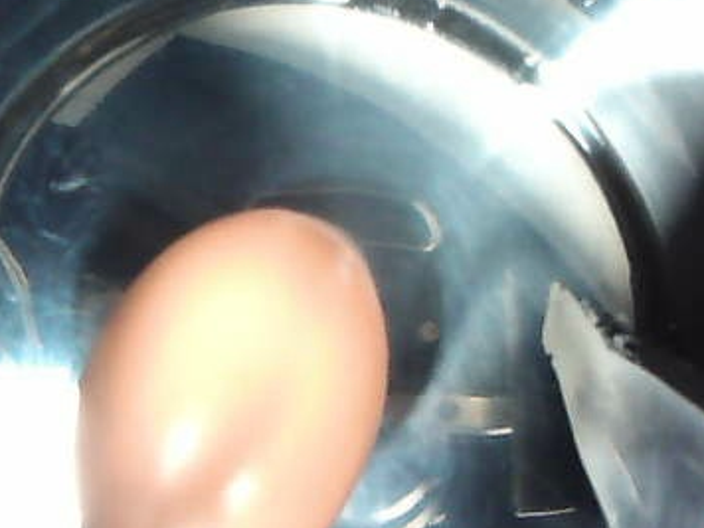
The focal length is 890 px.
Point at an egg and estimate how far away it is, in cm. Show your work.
Position in the image: (232, 398)
Opposite edges: (95, 344), (358, 476)
Span in pixels = √((358 − 95)² + (476 − 344)²) = 294 px
Actual span ≈ 4.0 cm
Distance = focal length × actual span ÷ span in pixels = 890 × 4.0 ÷ 294 = 12.1 cm
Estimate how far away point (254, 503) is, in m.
0.109
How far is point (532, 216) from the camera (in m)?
0.174
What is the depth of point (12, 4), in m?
0.158
